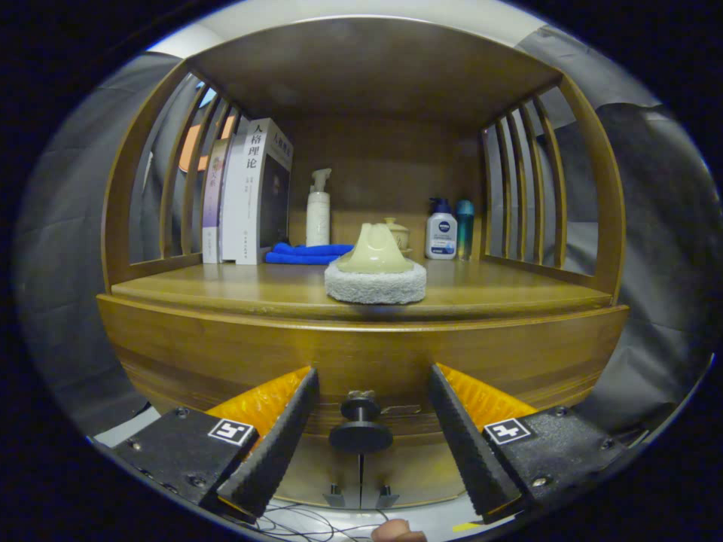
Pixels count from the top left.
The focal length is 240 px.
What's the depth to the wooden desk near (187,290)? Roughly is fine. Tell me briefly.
159mm.
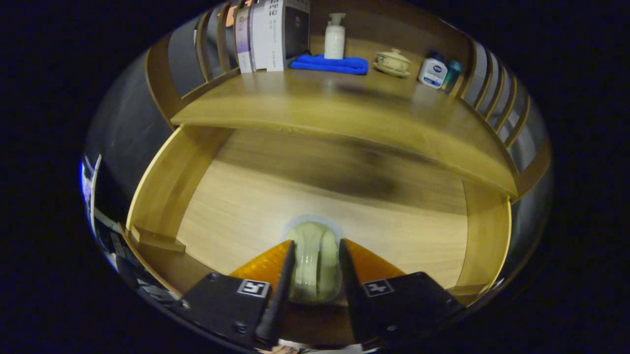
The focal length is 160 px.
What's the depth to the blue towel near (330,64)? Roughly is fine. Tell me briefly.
206mm.
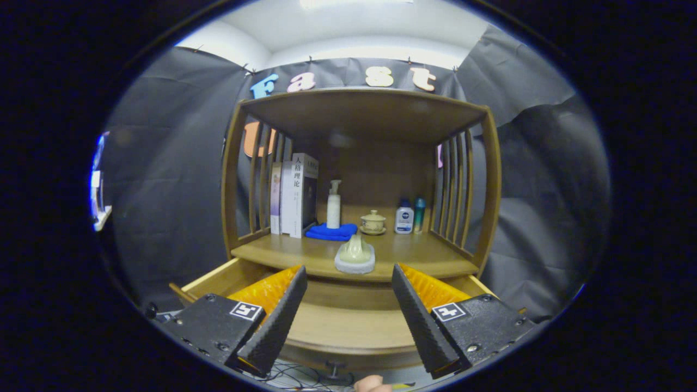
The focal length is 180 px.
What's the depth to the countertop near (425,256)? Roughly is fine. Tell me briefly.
359mm.
